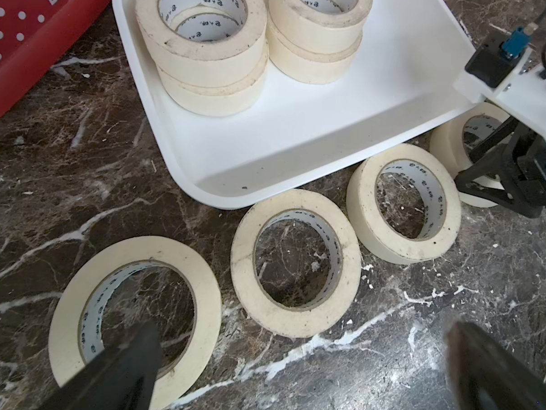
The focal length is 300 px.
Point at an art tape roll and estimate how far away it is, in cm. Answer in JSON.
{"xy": [301, 205], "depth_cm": 28.1}
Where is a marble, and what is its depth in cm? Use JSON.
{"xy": [0, 203], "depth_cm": 26.2}
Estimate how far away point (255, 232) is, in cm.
26.4
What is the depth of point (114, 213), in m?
0.278
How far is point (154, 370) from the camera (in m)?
0.094
